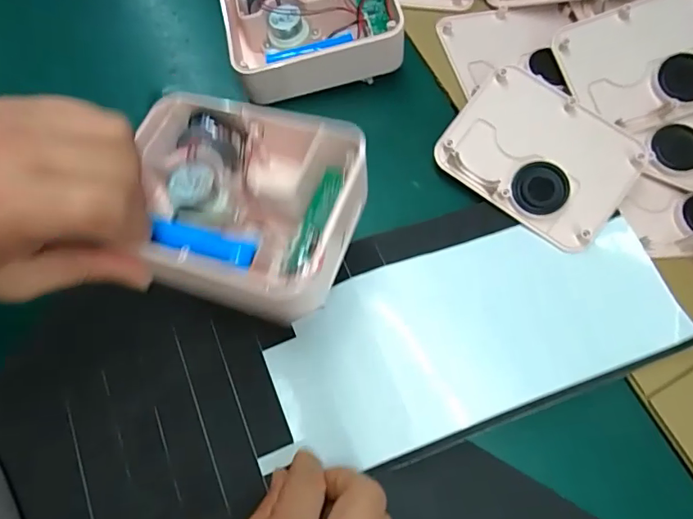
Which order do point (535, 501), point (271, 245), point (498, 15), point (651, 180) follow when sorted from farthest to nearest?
point (498, 15) → point (651, 180) → point (535, 501) → point (271, 245)

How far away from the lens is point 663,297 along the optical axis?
319 millimetres

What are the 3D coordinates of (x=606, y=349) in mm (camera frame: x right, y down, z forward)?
(163, 57, 304)

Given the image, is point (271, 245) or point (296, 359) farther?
point (296, 359)

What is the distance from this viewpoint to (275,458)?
0.966ft

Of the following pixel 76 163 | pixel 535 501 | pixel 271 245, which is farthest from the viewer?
pixel 535 501

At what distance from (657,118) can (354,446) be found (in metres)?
0.323

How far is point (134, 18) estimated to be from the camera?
0.553 m

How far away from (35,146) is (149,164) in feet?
0.209

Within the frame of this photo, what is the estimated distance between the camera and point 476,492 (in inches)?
11.70

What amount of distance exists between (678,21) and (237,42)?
1.138 ft

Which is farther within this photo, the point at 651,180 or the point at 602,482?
the point at 651,180

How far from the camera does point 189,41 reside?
0.558 metres

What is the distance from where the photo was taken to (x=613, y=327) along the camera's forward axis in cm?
31.1

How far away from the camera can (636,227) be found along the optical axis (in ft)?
1.139

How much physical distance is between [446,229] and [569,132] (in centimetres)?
11.6

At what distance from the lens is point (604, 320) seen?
313 millimetres

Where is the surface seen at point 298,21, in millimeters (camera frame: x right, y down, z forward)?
(-36, -176, 359)

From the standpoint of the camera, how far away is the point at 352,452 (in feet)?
0.973

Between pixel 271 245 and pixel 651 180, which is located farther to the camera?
pixel 651 180

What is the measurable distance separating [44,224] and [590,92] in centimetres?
37.3

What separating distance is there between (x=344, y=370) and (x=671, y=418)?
0.671ft

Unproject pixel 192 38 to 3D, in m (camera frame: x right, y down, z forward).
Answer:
(-0.176, -0.253, 0.554)
